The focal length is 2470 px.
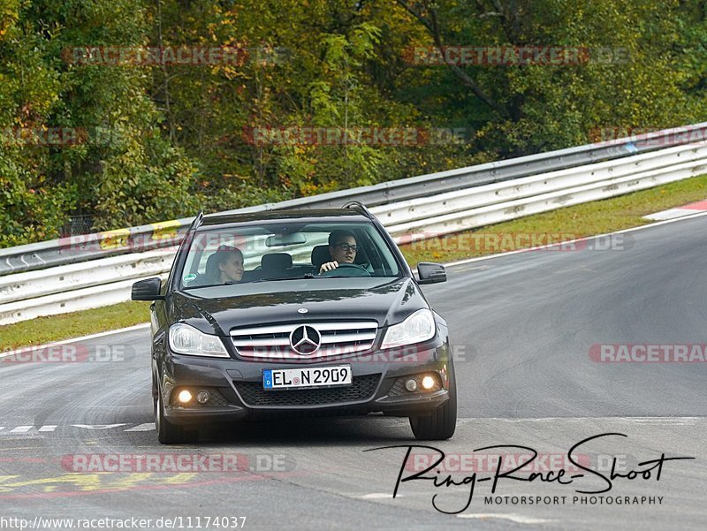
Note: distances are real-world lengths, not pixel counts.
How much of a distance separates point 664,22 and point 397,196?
68.4 ft

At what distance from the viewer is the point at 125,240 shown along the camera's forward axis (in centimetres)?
3544

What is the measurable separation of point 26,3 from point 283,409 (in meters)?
27.0

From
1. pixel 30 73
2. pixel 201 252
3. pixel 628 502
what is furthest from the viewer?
pixel 30 73

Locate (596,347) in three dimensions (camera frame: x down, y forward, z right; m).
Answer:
(0.77, 23.28, 2.28)

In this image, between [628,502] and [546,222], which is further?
[546,222]

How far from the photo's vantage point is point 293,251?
108ft

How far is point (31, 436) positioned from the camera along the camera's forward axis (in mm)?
17516

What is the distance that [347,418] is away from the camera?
1811cm

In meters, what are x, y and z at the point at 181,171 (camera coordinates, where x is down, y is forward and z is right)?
(-1.79, 47.25, -3.29)

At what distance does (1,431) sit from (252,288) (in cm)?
235

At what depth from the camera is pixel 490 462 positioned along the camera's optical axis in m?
14.0

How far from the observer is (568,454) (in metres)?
14.4

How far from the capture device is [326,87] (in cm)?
5406

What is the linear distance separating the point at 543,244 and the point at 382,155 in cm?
1508

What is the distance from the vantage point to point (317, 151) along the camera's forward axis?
2088 inches

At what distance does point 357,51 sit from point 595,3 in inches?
214

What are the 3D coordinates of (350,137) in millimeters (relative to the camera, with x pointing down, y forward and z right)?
(-2741, 52875, -66)

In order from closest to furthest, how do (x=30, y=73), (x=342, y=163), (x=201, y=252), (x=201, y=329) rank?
(x=201, y=329) → (x=201, y=252) → (x=30, y=73) → (x=342, y=163)

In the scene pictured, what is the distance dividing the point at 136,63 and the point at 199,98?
32.3 feet

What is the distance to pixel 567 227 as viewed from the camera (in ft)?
134

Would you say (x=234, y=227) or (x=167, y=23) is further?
(x=167, y=23)
